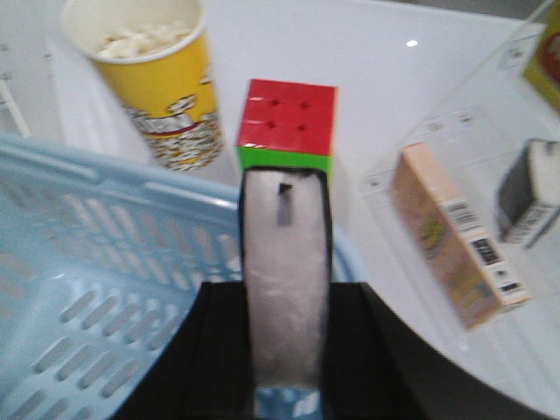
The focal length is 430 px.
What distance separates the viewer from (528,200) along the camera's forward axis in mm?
306

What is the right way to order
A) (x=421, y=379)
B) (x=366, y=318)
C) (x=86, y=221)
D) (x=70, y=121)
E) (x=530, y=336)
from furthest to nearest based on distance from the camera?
1. (x=70, y=121)
2. (x=530, y=336)
3. (x=86, y=221)
4. (x=366, y=318)
5. (x=421, y=379)

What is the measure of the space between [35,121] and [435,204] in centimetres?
46.9

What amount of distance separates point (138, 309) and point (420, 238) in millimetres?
275

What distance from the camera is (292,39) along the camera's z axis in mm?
601

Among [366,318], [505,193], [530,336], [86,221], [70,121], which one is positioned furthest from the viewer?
[70,121]

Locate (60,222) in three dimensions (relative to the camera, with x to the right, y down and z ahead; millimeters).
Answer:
(-169, 18, 338)

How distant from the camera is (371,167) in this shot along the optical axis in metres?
0.484

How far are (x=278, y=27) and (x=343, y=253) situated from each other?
1.538 ft

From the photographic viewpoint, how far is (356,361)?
0.276ft

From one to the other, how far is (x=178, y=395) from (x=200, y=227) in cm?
20.6

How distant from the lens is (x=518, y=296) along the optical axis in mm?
319

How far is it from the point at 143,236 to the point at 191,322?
233 mm

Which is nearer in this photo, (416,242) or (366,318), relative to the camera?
(366,318)

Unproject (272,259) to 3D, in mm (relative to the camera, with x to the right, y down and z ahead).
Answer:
(-1, 14, 99)

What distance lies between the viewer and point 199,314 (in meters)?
0.098

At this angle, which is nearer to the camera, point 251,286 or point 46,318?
point 251,286

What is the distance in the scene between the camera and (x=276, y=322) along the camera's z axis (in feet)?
0.318

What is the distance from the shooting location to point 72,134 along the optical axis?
0.520 meters

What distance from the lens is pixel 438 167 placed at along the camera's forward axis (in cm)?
37.8

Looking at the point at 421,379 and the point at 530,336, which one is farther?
the point at 530,336

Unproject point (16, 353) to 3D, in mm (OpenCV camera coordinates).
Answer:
(-231, 135, 384)

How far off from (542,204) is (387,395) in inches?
10.80
